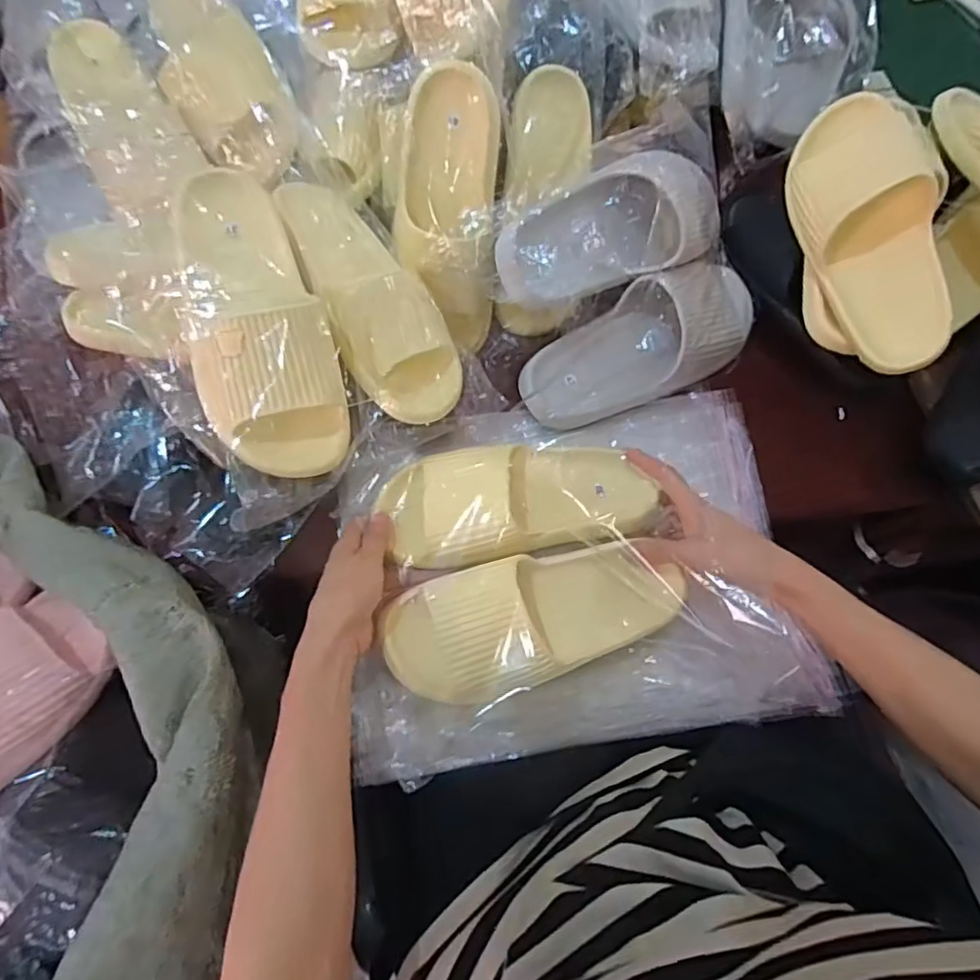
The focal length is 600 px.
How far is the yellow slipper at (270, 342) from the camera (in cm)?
46.3
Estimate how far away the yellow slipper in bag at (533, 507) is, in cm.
52.0
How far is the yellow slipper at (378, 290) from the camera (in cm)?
52.3
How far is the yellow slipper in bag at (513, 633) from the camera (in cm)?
47.7
